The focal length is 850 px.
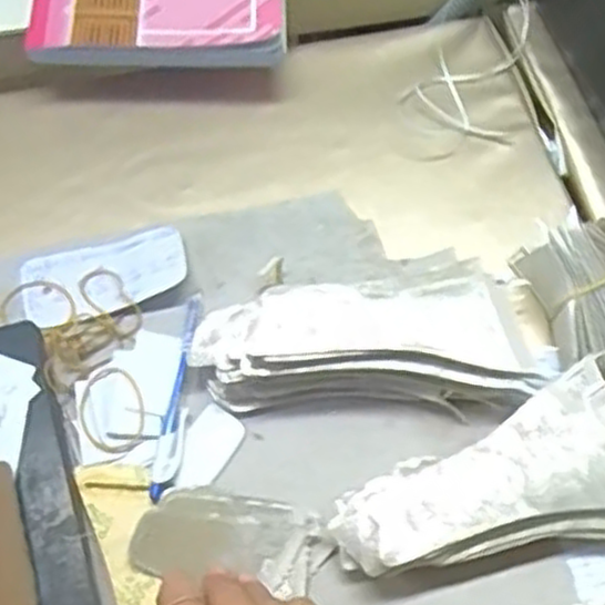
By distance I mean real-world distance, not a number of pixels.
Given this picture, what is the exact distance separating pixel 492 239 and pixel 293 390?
0.585 ft

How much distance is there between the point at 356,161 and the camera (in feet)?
1.93

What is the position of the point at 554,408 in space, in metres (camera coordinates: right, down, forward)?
(0.142, 0.060, 0.468)

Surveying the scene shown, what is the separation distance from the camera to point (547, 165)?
593 millimetres

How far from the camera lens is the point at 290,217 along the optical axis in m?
0.57

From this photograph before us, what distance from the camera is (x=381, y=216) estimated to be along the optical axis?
56.9 centimetres

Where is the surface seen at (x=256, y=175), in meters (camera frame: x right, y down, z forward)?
(-0.030, -0.085, 0.584)

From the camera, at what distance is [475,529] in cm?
43.6

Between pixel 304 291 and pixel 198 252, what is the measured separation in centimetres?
8.9

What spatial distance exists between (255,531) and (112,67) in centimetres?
32.9

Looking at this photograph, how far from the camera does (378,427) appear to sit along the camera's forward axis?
1.663 feet

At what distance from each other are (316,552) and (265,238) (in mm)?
205

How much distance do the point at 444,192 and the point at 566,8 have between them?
18.8 cm

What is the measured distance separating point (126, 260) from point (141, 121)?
11.8 cm

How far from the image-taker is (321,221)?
56.9 centimetres

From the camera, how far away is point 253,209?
0.57 meters

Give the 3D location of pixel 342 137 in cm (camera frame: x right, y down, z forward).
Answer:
(2.9, -11.2, 59.2)

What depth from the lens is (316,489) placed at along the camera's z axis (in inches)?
19.15
